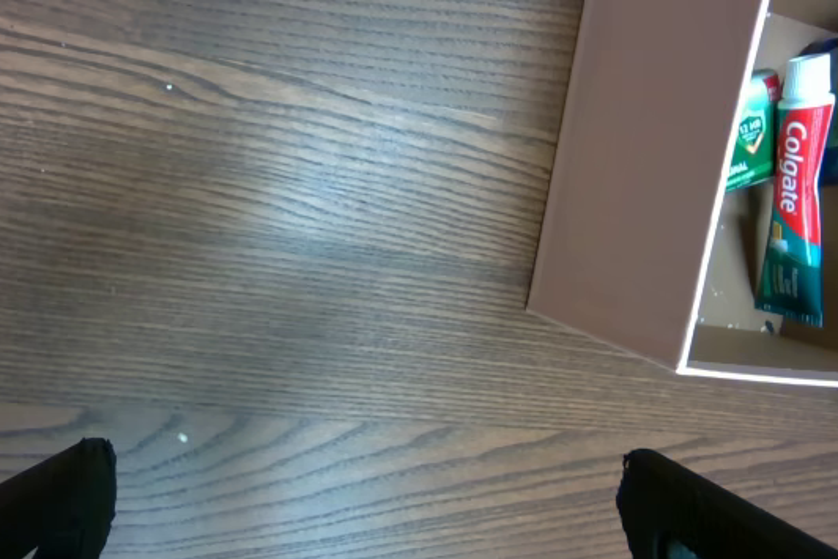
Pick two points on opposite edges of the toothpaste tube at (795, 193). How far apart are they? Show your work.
Real span ≈ 14.2 cm
Endpoints: (788, 317), (803, 57)
Apparent span = √((803 - 788)² + (317 - 57)²) = 260 px
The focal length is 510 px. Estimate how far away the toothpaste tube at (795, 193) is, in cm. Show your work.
Distance from the camera = focal length × real span / apparent span = 510 × 14.2 / 260 = 27.9 cm
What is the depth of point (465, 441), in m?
0.283
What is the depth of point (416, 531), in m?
0.285
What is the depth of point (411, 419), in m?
0.273
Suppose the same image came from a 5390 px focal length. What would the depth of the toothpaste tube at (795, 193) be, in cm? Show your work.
Distance from the camera = focal length × real span / apparent span = 5390 × 14.2 / 260 = 294.4 cm
